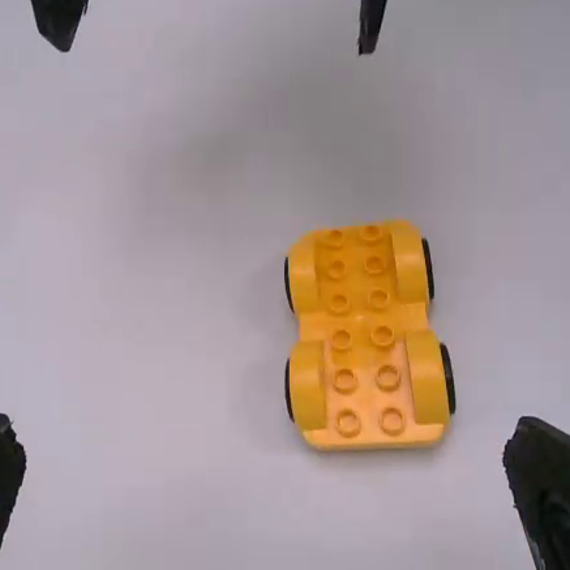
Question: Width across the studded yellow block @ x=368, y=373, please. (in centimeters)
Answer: 5.2 centimeters

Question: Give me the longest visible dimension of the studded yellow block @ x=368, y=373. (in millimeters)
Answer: 92 millimeters

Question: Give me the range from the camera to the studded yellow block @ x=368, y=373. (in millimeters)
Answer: 192 millimeters

